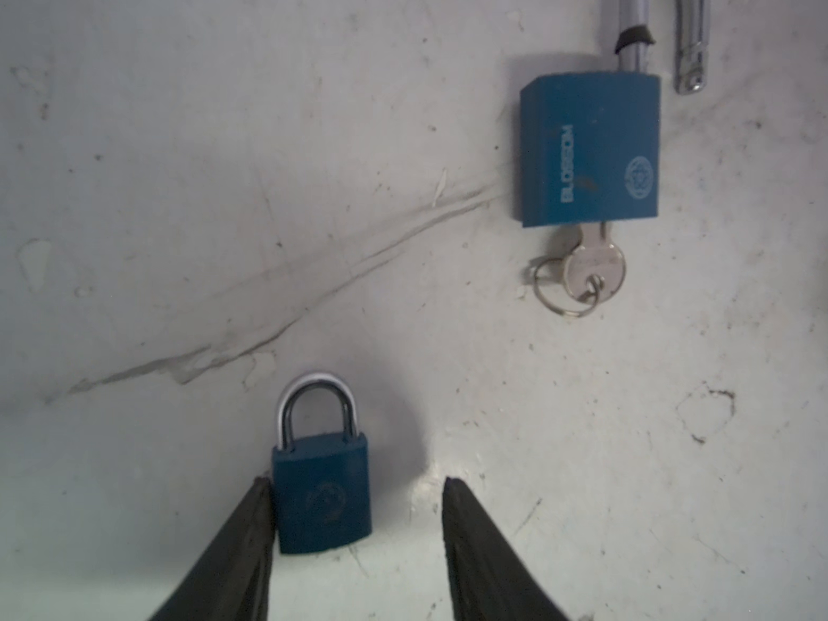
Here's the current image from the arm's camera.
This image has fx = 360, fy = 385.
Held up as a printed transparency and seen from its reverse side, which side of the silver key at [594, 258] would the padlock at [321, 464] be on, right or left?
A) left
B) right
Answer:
B)
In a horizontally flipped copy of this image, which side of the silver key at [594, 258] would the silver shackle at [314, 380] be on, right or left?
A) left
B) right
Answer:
B)
